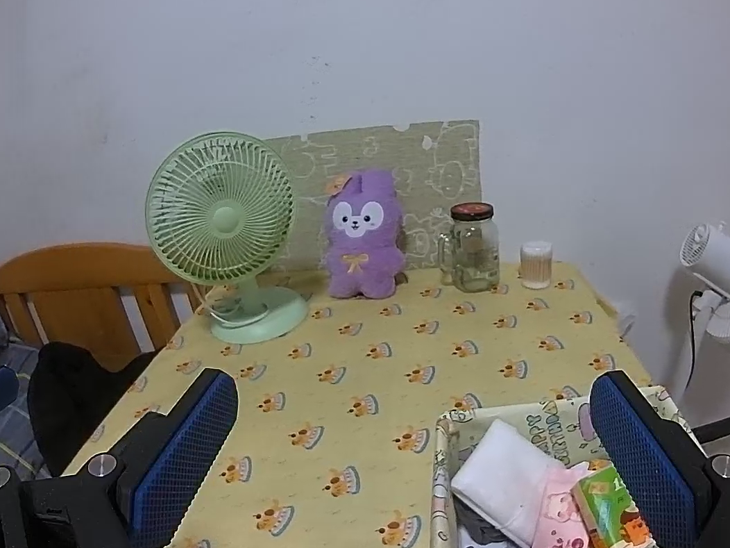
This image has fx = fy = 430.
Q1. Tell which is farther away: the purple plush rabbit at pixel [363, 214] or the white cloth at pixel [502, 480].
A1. The purple plush rabbit is deeper.

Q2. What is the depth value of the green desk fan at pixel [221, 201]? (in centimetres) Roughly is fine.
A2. Maybe 51 centimetres.

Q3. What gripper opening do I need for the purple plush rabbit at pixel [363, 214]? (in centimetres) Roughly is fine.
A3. Best guess: 12 centimetres.

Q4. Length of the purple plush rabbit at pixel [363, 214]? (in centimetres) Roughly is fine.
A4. I make the purple plush rabbit at pixel [363, 214] about 22 centimetres.

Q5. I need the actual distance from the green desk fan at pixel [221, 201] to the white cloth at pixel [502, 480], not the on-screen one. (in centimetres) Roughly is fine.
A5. They're about 45 centimetres apart.

